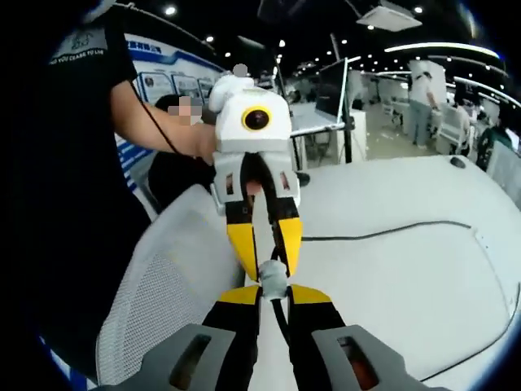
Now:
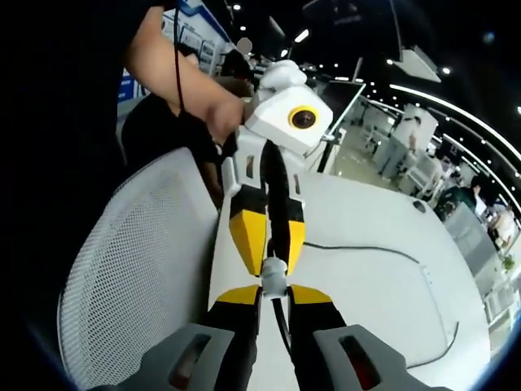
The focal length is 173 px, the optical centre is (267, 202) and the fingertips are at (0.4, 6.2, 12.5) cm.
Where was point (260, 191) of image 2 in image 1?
[242, 202]
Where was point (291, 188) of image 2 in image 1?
[277, 187]
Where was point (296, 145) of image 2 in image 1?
[272, 144]
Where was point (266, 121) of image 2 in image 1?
[229, 139]
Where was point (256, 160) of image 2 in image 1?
[236, 176]
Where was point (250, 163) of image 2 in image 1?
[230, 181]
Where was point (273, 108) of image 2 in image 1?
[227, 125]
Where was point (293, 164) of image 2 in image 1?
[278, 163]
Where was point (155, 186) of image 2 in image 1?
[173, 226]
